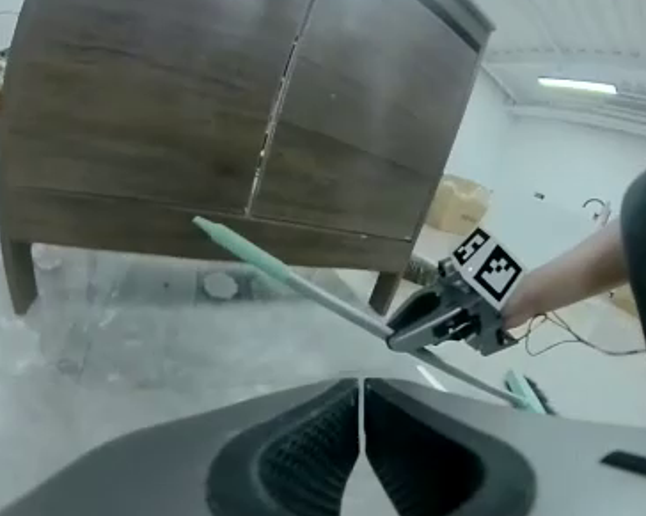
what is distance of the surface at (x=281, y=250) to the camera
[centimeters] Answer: 47.5 centimeters
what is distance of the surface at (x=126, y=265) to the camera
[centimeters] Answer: 55.9 centimeters
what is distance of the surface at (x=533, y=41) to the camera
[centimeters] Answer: 223.3 centimeters
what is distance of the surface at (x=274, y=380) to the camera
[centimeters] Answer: 40.9 centimeters
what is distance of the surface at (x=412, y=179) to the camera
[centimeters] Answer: 52.8 centimeters
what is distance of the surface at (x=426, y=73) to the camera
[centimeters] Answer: 42.3 centimeters
